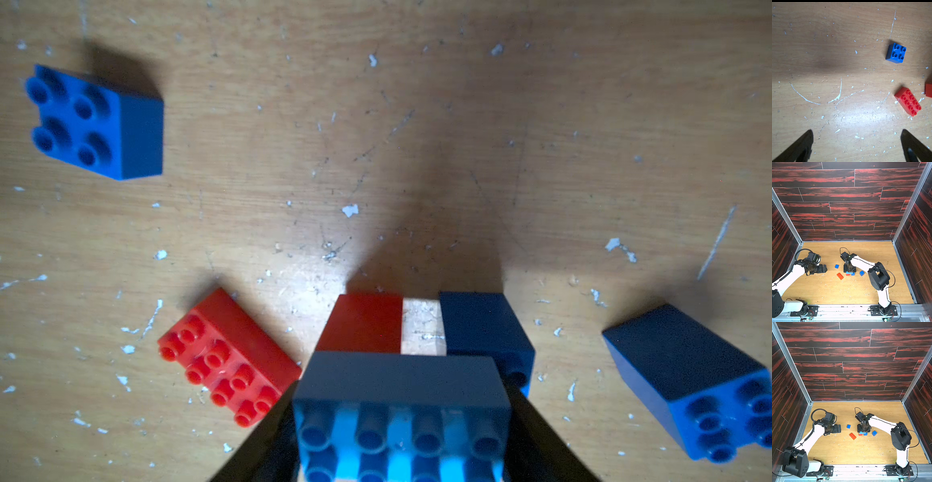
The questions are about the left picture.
What would it take, sideways and vertically, for the arm to point at the red-orange square brick at [362, 323]? [centimeters]
left 1.2, up 0.8
how much do i slide the jaws over and up or down so they're lined up on the light blue long brick at [401, 376]
[centimeters]
right 0.3, up 2.2
gripper pushed 5 centimetres where it points... still short of the red-orange square brick at [362, 323]? Yes or no?
no
How big is the gap between the gripper tips and the dark blue square brick at [480, 325]? [centimeters] Just the number.
4.1
distance camera the light blue long brick at [401, 376]
[centimeters] Just the number.
7.5
